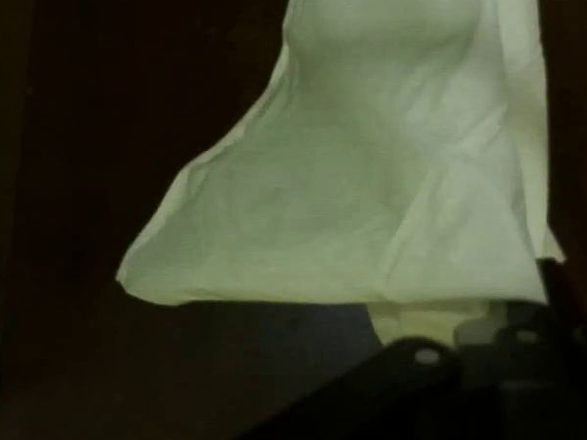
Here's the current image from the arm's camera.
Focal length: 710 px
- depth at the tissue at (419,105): 0.154 metres
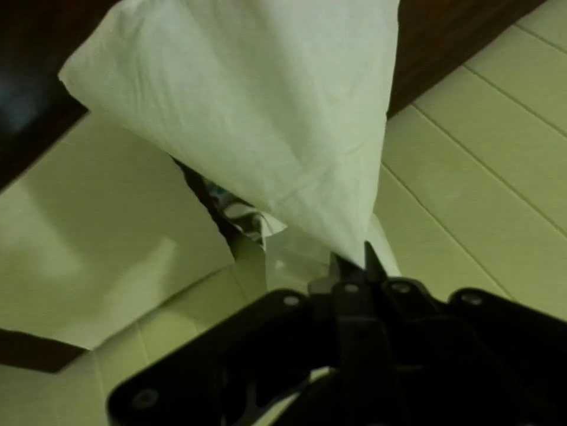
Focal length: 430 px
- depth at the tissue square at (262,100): 0.152 metres
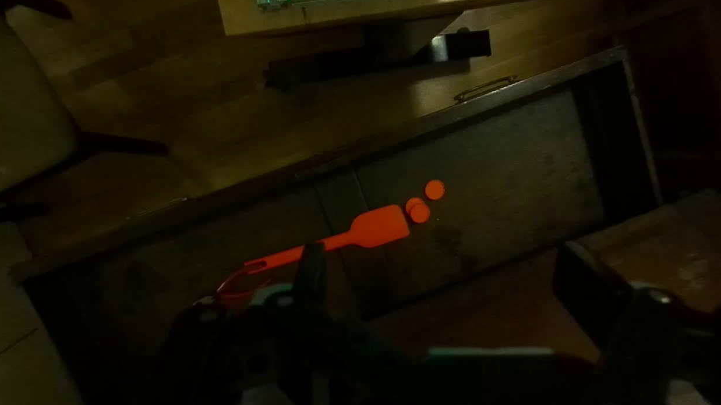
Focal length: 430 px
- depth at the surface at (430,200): 0.686 metres
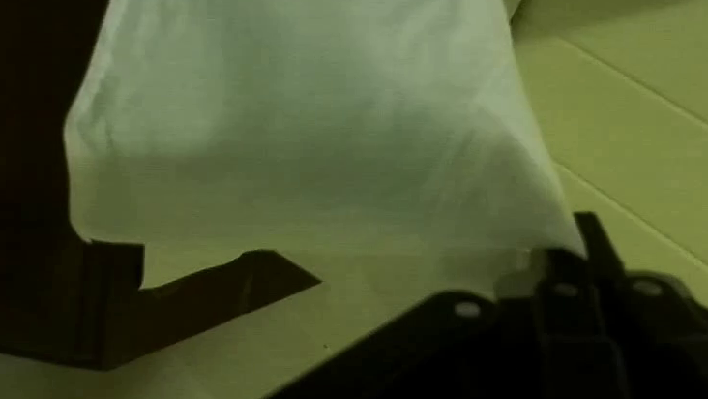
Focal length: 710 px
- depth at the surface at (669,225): 0.467 metres
